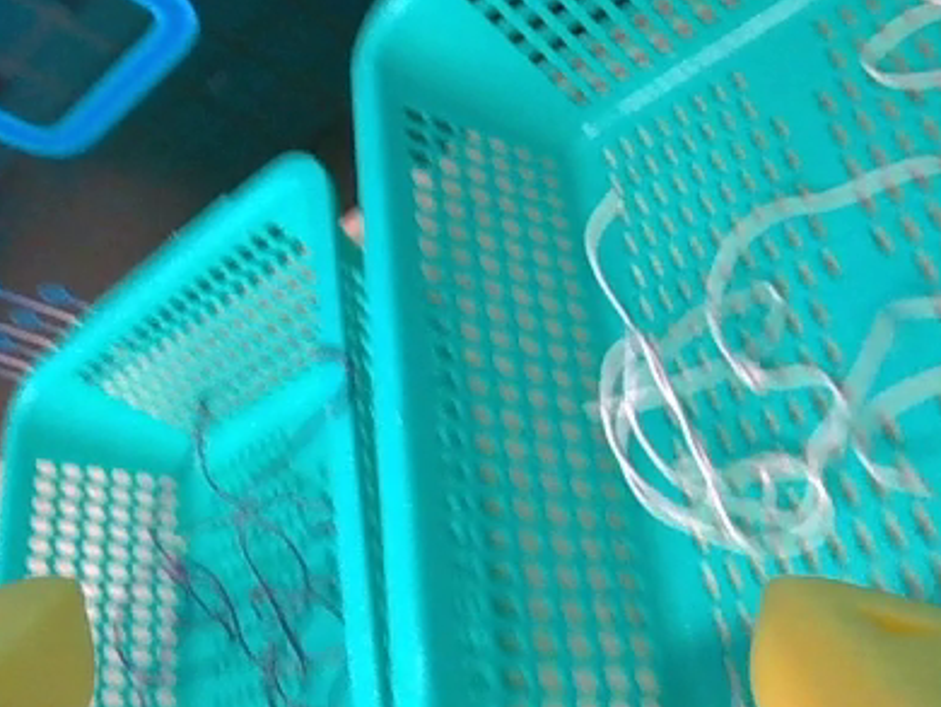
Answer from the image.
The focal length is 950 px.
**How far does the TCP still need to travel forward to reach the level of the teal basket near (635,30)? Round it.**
32 cm

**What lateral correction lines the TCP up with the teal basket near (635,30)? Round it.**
Right 9 cm

